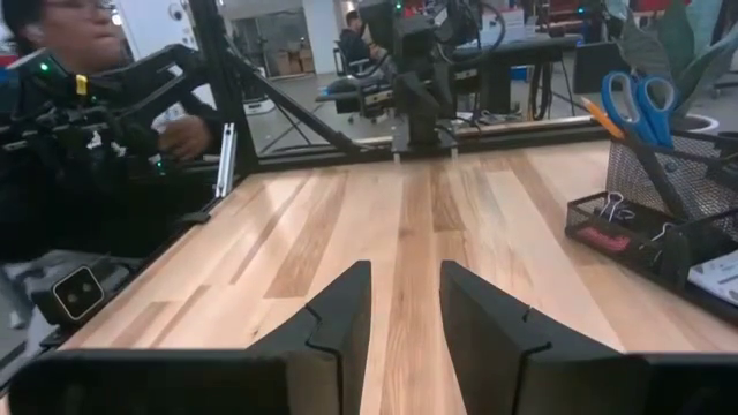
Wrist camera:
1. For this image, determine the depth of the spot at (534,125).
28.7 in
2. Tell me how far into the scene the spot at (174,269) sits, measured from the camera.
18.3 in
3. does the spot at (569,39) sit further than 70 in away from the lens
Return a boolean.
False
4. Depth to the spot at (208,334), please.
13.7 in
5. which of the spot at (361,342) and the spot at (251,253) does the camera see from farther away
The spot at (251,253)
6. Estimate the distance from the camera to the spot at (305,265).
16.9 in
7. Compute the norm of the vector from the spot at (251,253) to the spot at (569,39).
40.6 in
